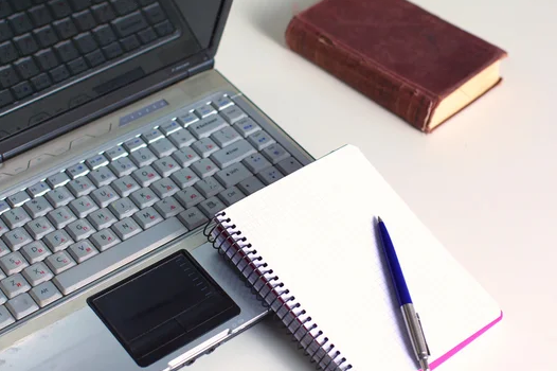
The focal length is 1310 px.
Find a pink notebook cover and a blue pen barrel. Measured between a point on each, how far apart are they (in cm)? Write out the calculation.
Pink notebook cover: at (433, 367), depth ~ 94.6 cm
Blue pen barrel: at (394, 266), depth ~ 96.4 cm
Gap in the image plane ~ 7.6 cm
Depth gap = 96.4 - 94.6 = 1.8 cm
Distance = sqrt(gap in the image plane**2 + depth gap**2) = sqrt(7.6**2 + 1.8**2) = 7.8 cm
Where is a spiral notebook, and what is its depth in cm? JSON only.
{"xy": [351, 275], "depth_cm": 96.3}
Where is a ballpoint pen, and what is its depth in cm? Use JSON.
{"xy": [405, 300], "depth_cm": 94.9}
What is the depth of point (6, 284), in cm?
95.1
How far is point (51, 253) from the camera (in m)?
0.977
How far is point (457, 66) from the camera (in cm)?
114.5
